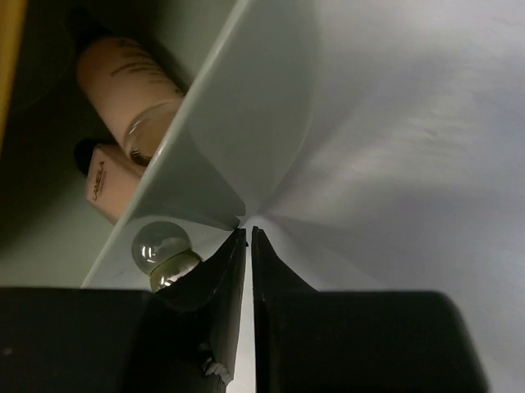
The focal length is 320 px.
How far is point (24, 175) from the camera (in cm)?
18.3
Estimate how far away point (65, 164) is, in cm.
19.0
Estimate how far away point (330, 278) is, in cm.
15.2
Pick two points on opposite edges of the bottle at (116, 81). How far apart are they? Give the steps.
Physical span: about 3.6 cm
Endpoints: (91, 103), (148, 54)
Apparent span = sqrt((148 - 91)^2 + (103 - 54)^2) = 75 px
